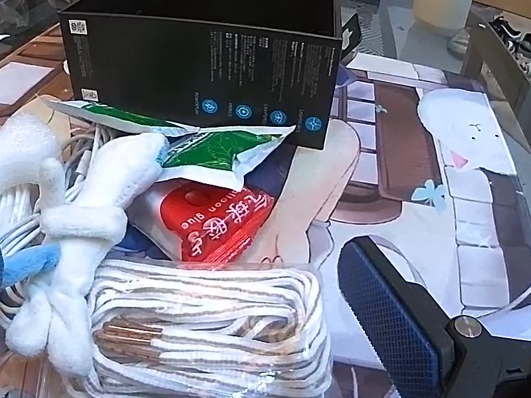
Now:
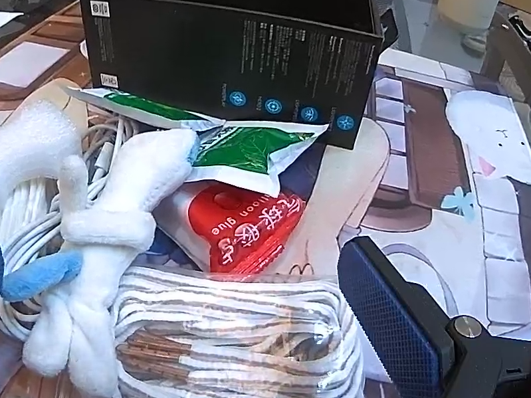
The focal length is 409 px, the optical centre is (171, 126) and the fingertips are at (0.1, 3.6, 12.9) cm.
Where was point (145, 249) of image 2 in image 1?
[118, 243]
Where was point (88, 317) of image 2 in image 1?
[66, 304]
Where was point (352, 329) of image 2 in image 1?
[317, 312]
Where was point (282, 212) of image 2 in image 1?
[249, 207]
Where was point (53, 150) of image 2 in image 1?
[35, 157]
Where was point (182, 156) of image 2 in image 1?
[151, 157]
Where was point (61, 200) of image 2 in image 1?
[42, 201]
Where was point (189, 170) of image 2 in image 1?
[159, 170]
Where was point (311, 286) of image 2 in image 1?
[276, 273]
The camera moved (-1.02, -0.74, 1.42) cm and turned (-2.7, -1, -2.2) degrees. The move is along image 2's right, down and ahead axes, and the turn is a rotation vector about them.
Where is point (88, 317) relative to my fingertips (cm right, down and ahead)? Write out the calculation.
Same point in image 1: (66, 304)
Lens distortion: noticeable, but triangulation still works here
Without the rotation = (66, 304) rotated by (2.7, 1, 2.2) degrees = (69, 277)
Disparity in y = 277 - 317 = -40 px
Pixels from centre = 277 - 126 = 151 px
Depth = (focal length * move down - pixels from centre * move ahead) / disparity = (409 * (-0.74) - 151 * 1.42) / (-40) = (-302.66 - 214.42) / (-40) = -517.08 / (-40) = 12.9 cm
Right of the camera: about -2.9 cm
Down from the camera: about 6.6 cm
From the fingertips = (right, down, depth) - fingertips = (-2.9, 6.6, 12.9) - (0.1, 3.6, 12.9) = (-3.0, 3.0, 0.0) cm
Between the fingers? no
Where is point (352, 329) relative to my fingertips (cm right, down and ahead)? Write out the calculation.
Same point in image 1: (317, 312)
Lens distortion: too large to triangulate
Depth: about 12.1 cm
Right of the camera: about 6.4 cm
Down from the camera: about 7.1 cm
From the fingertips = (right, down, depth) - fingertips = (6.4, 7.1, 12.1) - (0.1, 3.6, 12.9) = (6.3, 3.5, -0.8) cm
Between the fingers? no
